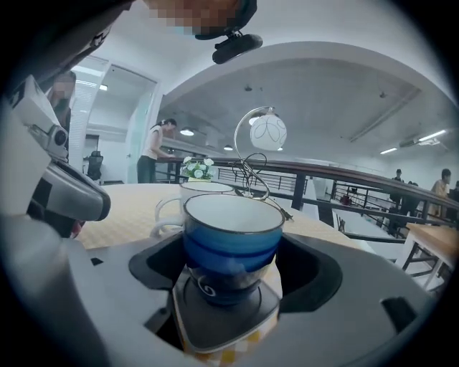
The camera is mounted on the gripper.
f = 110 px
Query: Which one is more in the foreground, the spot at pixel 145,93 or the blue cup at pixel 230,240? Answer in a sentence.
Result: The nearer one is the blue cup at pixel 230,240.
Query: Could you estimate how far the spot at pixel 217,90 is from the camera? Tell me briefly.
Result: Somewhere near 2.39 meters.
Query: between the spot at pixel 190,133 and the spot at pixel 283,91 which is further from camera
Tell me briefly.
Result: Looks like the spot at pixel 190,133.
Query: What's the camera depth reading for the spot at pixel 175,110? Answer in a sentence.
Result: That's 3.42 meters.
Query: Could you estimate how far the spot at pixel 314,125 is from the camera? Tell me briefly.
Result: Approximately 3.22 meters.
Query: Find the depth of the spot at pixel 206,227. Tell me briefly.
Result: Around 0.05 meters.
